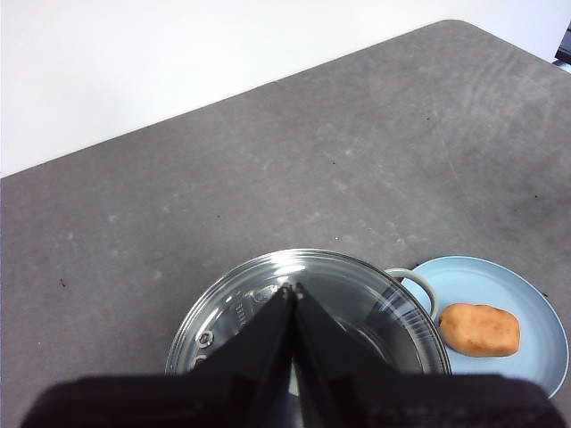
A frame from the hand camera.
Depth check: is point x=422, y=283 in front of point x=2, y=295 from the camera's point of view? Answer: Yes.
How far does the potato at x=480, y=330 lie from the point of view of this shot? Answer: Roughly 45.5 centimetres from the viewpoint.
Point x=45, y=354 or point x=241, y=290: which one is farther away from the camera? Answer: Point x=45, y=354.
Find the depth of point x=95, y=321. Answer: I'd estimate 53.5 centimetres.
